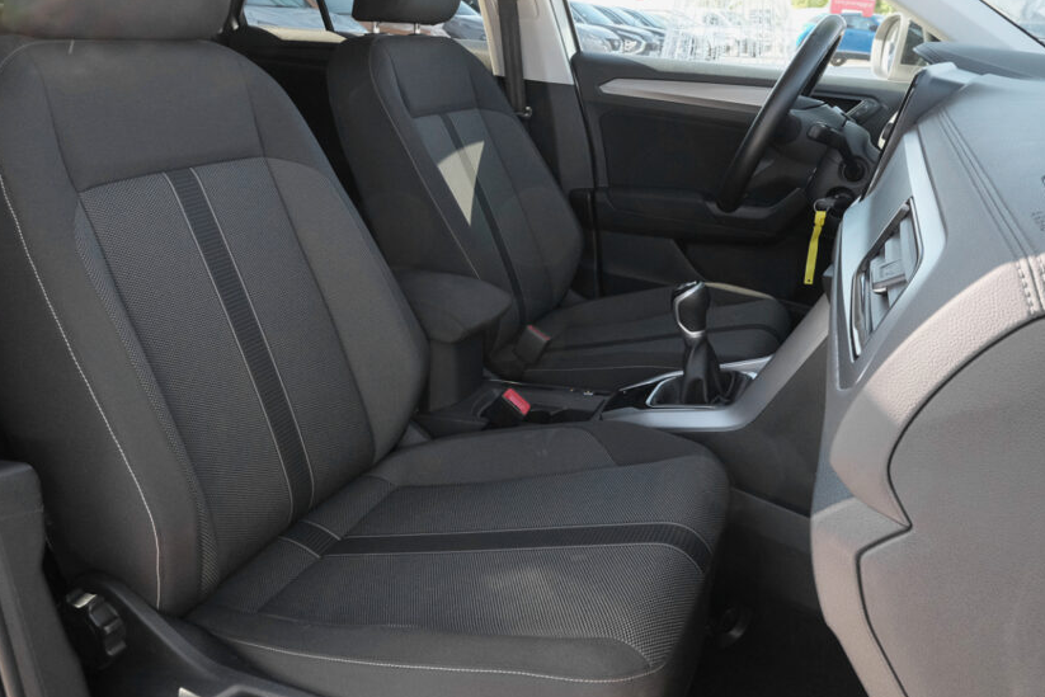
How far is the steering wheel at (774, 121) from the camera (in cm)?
143.7
